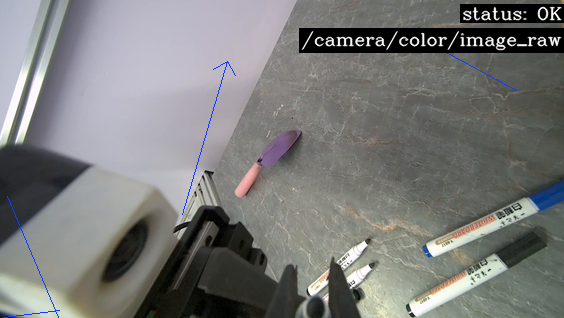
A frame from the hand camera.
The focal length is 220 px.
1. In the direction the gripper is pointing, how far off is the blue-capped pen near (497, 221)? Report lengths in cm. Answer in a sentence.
That'd be 9.2cm.
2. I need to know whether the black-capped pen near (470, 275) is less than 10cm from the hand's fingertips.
nope
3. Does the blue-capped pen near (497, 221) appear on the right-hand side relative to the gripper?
yep
